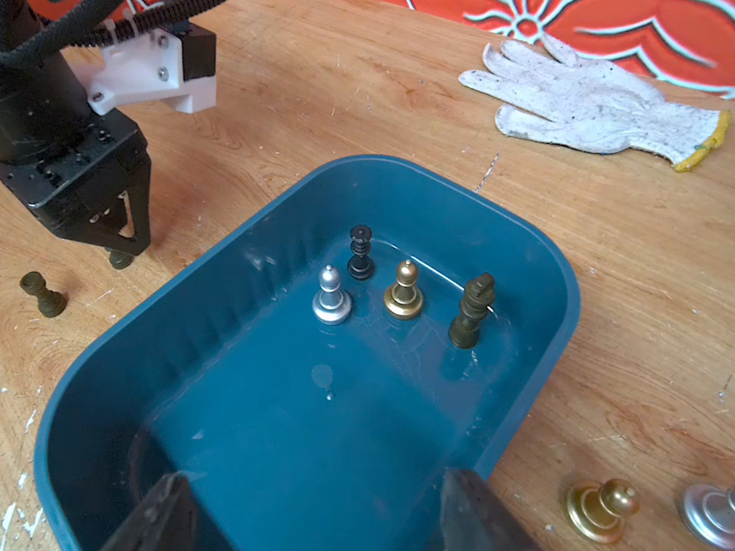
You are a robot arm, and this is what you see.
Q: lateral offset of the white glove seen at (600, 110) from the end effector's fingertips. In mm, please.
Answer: 246 mm right
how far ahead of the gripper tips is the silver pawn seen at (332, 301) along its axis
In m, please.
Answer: ~0.170 m
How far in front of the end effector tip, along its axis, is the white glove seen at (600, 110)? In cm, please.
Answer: ~32.9 cm
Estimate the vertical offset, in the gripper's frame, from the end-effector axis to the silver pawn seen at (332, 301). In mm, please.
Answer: 62 mm down
